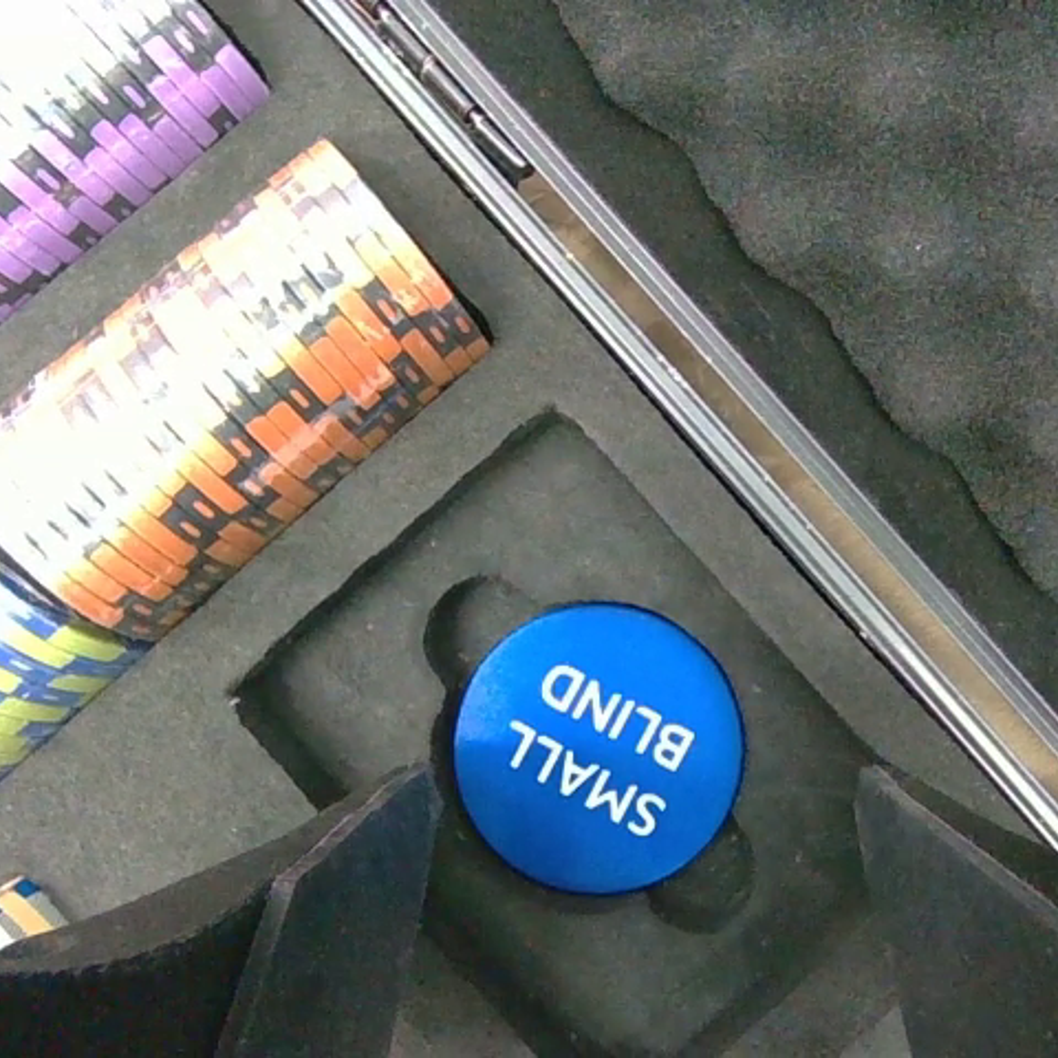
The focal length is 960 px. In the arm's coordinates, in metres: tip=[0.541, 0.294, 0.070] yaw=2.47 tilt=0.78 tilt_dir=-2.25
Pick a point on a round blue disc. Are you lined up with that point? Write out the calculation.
Round blue disc: at (600, 743)
Spot straight below the gripper: (645, 767)
Gap right in the picture ≈ -0.007 m
Gap up in the picture ≈ 0.003 m
Picture right, in the arm's axes = (cos(yaw), sin(yaw)) = (cos(2.47), sin(2.47)) = (-0.783, 0.622)
Picture up, in the arm's axes = (-sin(yaw), cos(yaw)) = (-0.622, -0.783)
Move = gap right × picture right + gap up × picture up = -0.007 × (-0.783, 0.622) + 0.003 × (-0.622, -0.783) = (0.004, -0.007) m
Target = tip + move = (0.541, 0.294) + (0.004, -0.007) = (0.545, 0.287) m
Length of the move = √(0.004² + (-0.007)²) = 0.008 m
Lined up (within 0.02 m)? 0.008 < 0.02, so yes
